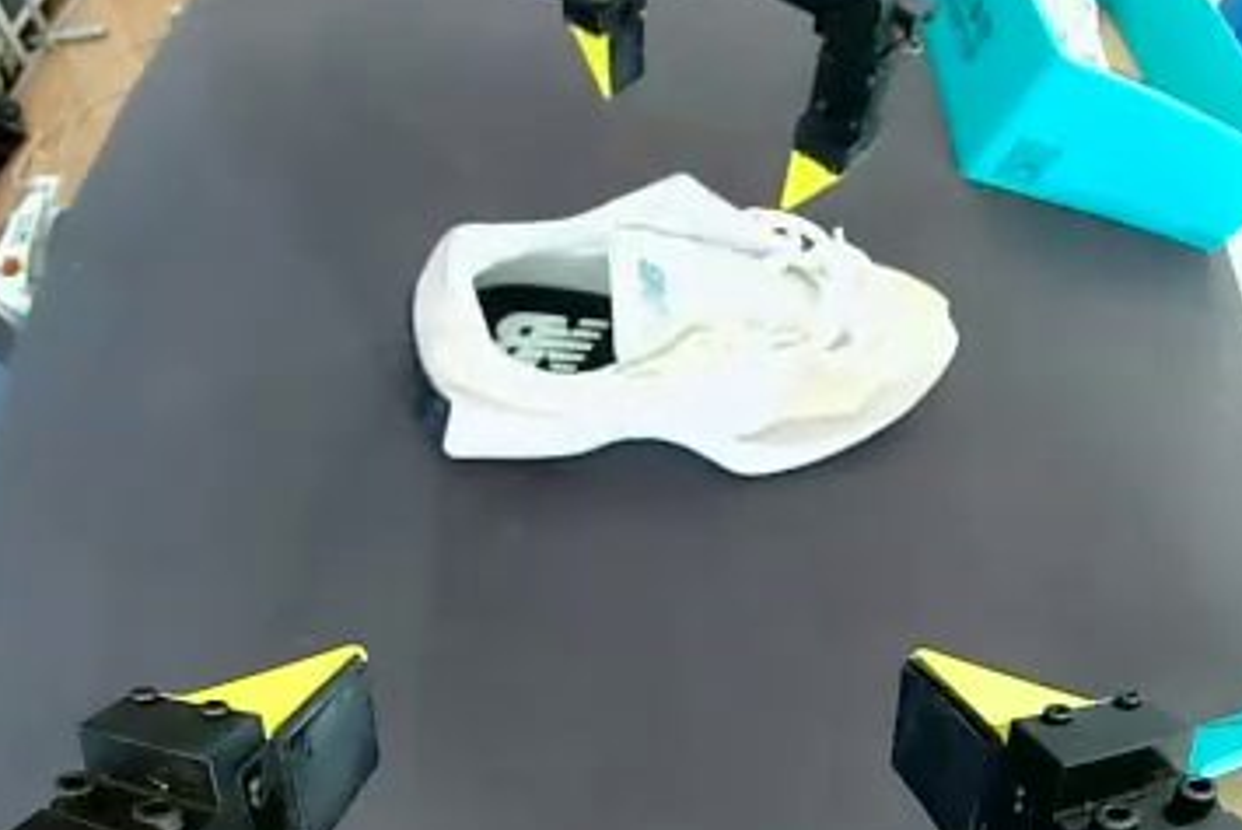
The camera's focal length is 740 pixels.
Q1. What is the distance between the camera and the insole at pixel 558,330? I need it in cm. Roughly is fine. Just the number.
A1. 36

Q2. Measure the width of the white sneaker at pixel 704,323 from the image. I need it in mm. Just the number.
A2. 122

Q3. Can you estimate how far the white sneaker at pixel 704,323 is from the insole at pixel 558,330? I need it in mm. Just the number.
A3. 81

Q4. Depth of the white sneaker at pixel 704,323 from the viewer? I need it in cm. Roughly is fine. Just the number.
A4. 32

